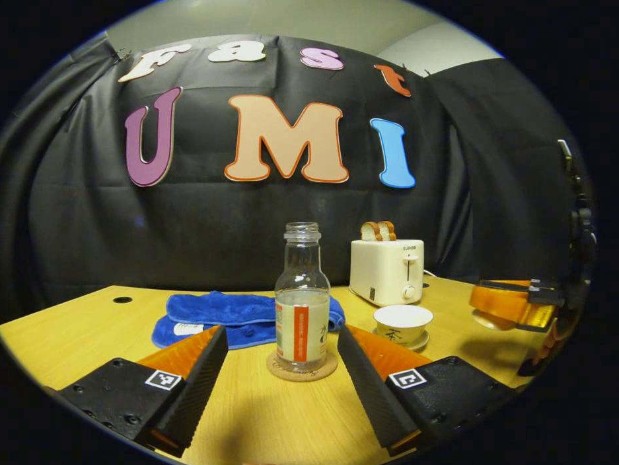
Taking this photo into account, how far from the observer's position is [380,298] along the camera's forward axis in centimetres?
43.2

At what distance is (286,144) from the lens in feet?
1.746

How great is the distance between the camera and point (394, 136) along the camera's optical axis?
657 millimetres

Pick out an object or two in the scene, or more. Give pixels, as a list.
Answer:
- counter [58, 339]
- water bottle [302, 303]

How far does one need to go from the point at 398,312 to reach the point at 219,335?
27.0cm

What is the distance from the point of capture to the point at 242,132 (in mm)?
497

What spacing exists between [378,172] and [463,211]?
0.450 metres

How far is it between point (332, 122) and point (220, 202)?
0.437m

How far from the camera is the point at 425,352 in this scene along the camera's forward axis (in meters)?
0.229

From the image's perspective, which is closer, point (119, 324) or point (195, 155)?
point (119, 324)

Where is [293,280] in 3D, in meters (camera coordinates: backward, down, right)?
(-0.211, 0.056, -0.016)

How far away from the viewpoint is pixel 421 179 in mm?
688

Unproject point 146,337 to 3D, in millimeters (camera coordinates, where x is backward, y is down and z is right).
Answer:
(-229, 198, -261)

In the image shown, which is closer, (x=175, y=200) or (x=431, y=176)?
(x=175, y=200)

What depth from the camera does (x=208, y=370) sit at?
0.279 ft

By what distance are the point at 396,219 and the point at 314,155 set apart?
34.4 cm

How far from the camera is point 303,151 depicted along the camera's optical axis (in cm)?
55.0

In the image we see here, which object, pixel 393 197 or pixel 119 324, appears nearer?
pixel 119 324
